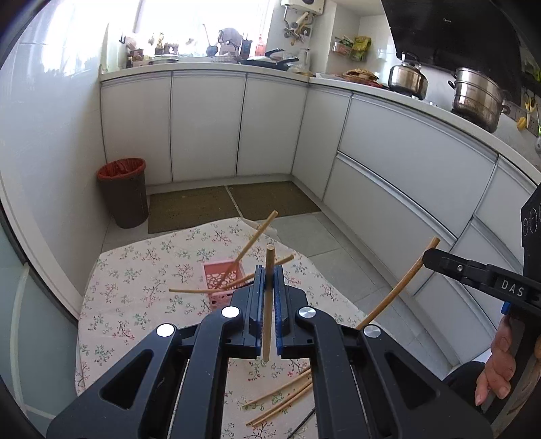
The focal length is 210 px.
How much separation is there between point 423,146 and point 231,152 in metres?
1.019

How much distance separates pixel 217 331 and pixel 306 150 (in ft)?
4.269

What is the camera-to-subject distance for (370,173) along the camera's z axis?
0.840 m

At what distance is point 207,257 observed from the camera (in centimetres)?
51.0

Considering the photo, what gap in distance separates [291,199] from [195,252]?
0.922 metres

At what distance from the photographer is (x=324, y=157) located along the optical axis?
111.9 cm

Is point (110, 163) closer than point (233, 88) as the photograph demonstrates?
Yes

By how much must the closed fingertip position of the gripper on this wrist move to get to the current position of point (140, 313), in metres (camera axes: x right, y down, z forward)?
(-0.276, 0.164, 0.218)

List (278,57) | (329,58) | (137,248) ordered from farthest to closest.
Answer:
(329,58) > (278,57) > (137,248)

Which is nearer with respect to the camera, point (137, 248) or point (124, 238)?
point (137, 248)

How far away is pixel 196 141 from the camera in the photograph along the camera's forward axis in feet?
3.487

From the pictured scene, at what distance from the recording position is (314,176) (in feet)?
4.022

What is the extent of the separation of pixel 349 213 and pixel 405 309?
0.559 meters

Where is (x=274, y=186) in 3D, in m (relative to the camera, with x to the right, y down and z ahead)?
(0.025, -0.238, 1.445)

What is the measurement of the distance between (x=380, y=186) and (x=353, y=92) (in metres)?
0.479

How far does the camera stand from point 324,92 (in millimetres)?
988

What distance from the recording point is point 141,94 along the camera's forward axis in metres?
0.757

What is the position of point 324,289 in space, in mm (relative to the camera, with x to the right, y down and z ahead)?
(133, 171, 485)

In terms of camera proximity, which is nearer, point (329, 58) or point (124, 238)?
point (124, 238)

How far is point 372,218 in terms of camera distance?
0.874 meters

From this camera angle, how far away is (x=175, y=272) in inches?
17.87

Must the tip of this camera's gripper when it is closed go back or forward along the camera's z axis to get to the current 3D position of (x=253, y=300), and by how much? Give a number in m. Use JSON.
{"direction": "back", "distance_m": 0.042}

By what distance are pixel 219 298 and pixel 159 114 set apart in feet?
3.283

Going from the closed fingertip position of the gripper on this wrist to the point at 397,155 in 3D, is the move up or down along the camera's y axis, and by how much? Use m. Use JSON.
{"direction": "up", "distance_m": 0.293}

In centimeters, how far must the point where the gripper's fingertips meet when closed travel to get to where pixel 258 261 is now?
41.5

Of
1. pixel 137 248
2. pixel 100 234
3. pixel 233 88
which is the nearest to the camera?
pixel 137 248

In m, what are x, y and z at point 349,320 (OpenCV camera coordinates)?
(0.182, 0.230, 0.414)
